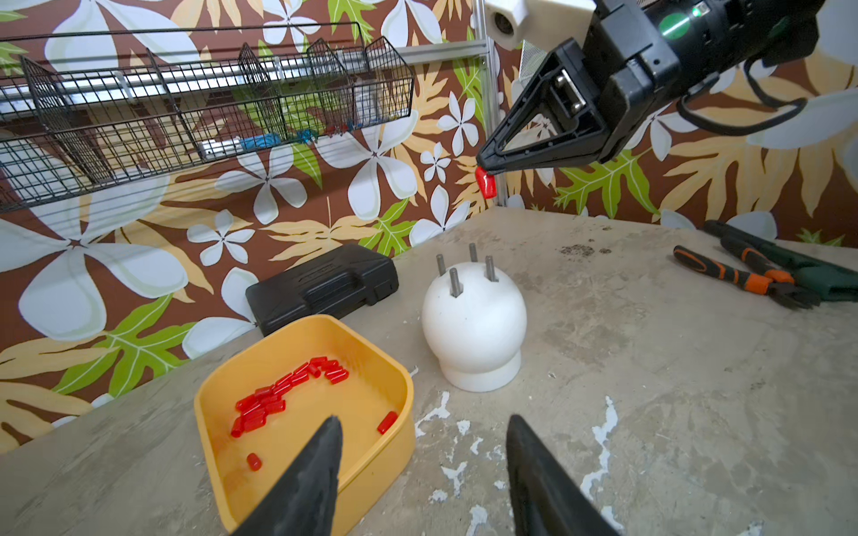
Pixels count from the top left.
tool tip to the yellow tray at (376, 391), distance please
Give it in centimetres. No need to be exact. Answer: 27
Compared with the jaws, is the protruding screw at (457, 289) on the left or the right? Answer: right
how far away is the protruding screw at (457, 289) from the camera in this shot
Give it in centimetres. No need to be exact. Answer: 30
how far is the white dome-shaped ball at (475, 326) in front of gripper along the direction its pointing
Give it in centimetres. No need to be exact. Answer: 17
Could you tell me how far to the left or right the white dome-shaped ball at (475, 326) is from the fingers? Give it in centimetres. No need to be exact. Use signs: + is right. Answer: 5
